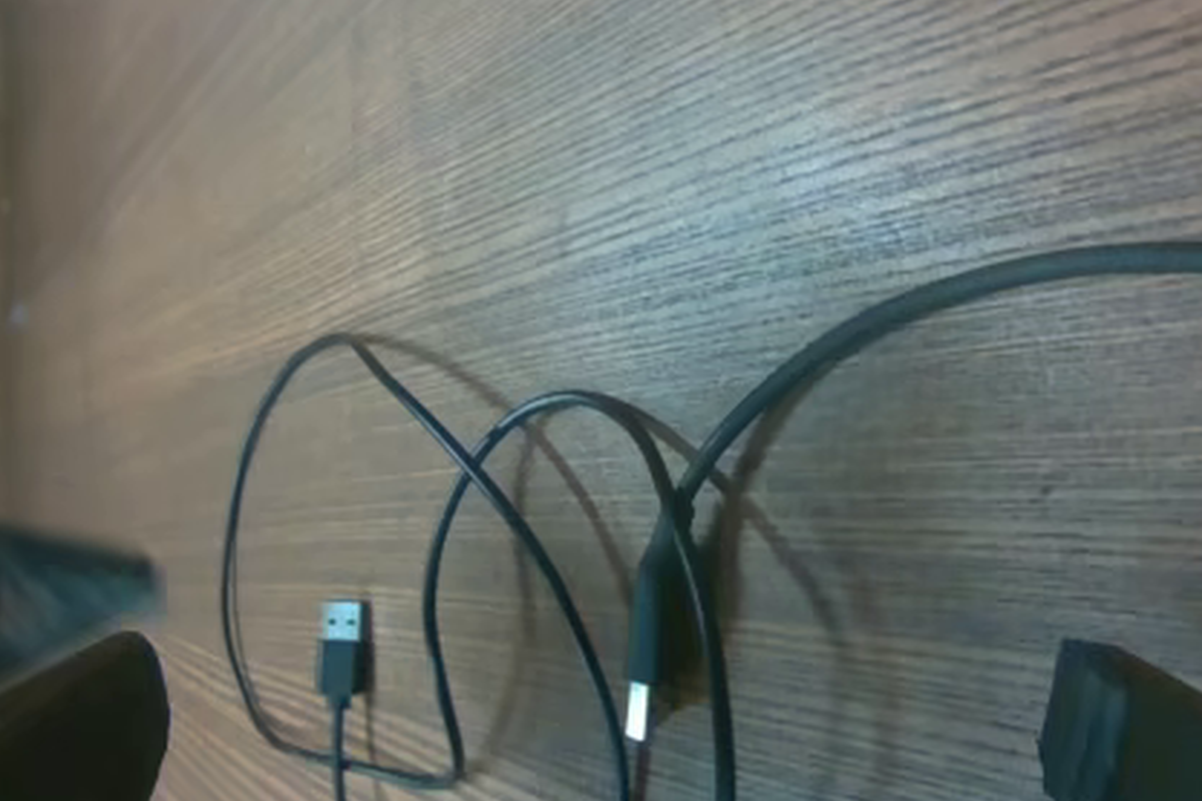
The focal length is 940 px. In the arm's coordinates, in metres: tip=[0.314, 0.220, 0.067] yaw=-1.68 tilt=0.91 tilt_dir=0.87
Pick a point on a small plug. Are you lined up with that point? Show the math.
Small plug: at (344, 658)
Spot straight below the gripper: (979, 575)
Gap right in the image ≈ -0.213 m
Gap up in the image ≈ -0.061 m
Image right, in the arm's axes = (cos(yaw), sin(yaw)) = (cos(-1.68), sin(-1.68)) = (-0.109, -0.994)
Image up, in the arm's axes = (-sin(yaw), cos(yaw)) = (0.994, -0.109)
Move = gap right · image right + gap up · image up = -0.213 · (-0.109, -0.994) + (-0.061) · (0.994, -0.109) = (-0.037, 0.218) m
Goal = tip + move = (0.314, 0.220) + (-0.037, 0.218) = (0.277, 0.438) m
Length of the move = √((-0.037)² + 0.218²) = 0.221 m
Lined up (within 0.02 m)? 0.221 ≥ 0.02, so no
